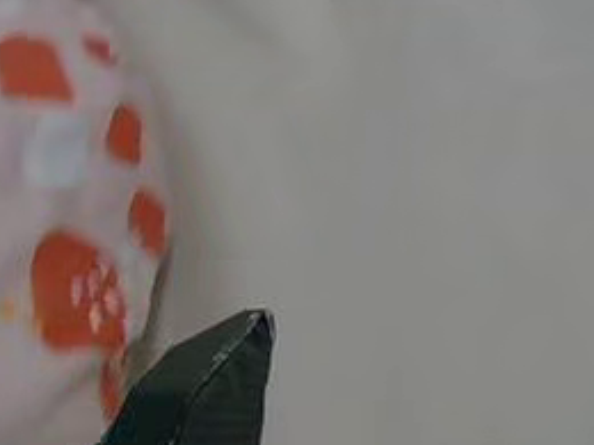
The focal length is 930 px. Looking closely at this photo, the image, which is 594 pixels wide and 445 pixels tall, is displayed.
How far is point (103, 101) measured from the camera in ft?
0.982

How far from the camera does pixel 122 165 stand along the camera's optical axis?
293 mm

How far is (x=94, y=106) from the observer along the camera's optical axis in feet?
0.970

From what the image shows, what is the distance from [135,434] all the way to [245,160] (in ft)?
0.948

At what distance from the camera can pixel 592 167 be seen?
12.92 inches

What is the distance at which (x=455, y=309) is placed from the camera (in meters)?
0.305

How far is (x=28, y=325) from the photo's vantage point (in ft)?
0.835

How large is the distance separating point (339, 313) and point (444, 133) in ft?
0.290

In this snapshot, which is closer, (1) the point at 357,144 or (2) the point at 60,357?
(2) the point at 60,357

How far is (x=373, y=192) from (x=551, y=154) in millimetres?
68

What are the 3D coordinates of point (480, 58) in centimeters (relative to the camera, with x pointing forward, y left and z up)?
(37.8, -7.6, 6.9)

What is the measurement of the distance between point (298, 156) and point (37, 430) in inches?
6.20

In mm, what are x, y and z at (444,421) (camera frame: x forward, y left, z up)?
(282, -45, -61)

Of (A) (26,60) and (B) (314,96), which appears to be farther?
(B) (314,96)

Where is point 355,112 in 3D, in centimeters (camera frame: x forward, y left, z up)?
(37.4, -2.4, 4.4)

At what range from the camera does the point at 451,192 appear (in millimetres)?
337

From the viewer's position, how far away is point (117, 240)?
0.282m

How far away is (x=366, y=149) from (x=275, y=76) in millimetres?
57

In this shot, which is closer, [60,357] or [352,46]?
[60,357]

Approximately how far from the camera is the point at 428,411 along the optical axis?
0.937 ft
